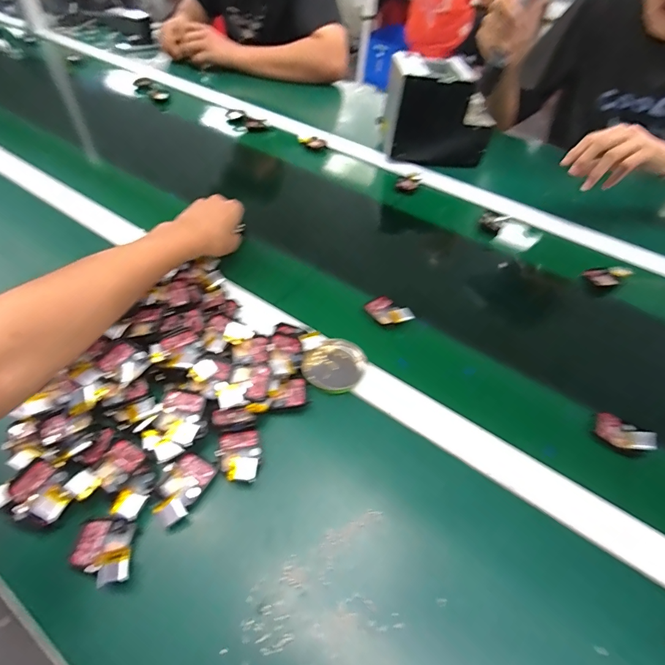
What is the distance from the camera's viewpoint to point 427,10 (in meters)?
2.224

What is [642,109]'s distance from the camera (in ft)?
2.516

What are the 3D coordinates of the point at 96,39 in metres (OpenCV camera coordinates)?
(-0.658, -0.817, 1.110)

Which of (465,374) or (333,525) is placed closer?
(333,525)

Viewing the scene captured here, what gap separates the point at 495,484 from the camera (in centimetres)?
37.0

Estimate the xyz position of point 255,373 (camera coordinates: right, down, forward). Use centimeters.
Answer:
(-7.6, 4.1, 39.4)

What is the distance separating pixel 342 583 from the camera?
0.308 m

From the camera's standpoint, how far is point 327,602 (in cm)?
29.9

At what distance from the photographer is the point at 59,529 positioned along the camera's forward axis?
0.316 m

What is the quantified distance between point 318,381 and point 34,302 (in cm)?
25.1

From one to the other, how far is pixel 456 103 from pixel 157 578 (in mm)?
772

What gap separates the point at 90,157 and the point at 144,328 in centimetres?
124.8

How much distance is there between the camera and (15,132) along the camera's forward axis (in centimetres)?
120.6

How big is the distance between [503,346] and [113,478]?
104.3 centimetres

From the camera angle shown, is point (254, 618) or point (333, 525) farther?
point (333, 525)

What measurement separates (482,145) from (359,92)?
45.3cm

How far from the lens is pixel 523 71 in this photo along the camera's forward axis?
2.741 feet

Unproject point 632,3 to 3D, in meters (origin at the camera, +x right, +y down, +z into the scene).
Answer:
(0.536, -0.586, 0.710)

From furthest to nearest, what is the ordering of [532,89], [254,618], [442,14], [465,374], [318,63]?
[442,14]
[318,63]
[532,89]
[465,374]
[254,618]

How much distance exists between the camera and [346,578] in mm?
311

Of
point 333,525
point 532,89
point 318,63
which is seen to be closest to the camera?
point 333,525

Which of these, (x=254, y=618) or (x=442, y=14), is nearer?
(x=254, y=618)

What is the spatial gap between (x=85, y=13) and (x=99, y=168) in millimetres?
424
